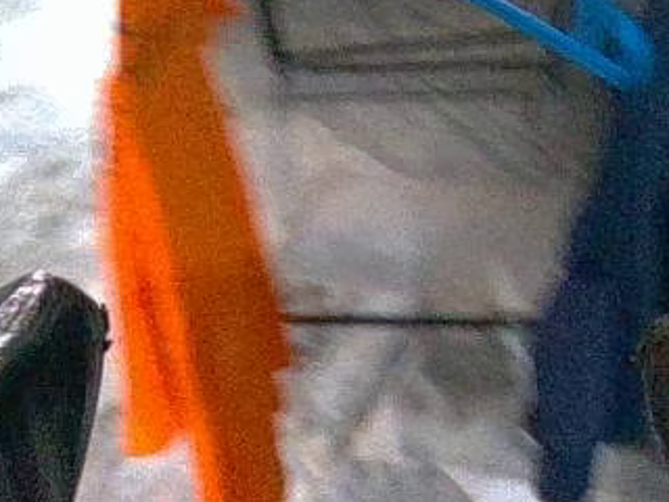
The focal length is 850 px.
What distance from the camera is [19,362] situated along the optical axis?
0.247 ft

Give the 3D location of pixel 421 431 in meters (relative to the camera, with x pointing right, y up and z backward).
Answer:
(0.106, -0.224, -1.046)

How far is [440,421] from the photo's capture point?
3.471 ft

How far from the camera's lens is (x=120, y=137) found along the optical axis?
0.520 m

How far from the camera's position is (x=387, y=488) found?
0.987 meters

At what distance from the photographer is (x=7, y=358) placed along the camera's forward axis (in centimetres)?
7.5

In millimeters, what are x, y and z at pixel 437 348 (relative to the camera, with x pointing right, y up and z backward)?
(138, -133, -1153)

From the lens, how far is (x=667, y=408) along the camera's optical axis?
98mm

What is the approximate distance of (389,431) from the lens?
1.049 meters

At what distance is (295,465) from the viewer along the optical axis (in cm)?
101.9

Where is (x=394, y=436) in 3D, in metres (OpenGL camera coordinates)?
(0.072, -0.229, -1.045)

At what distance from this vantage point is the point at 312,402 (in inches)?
43.05
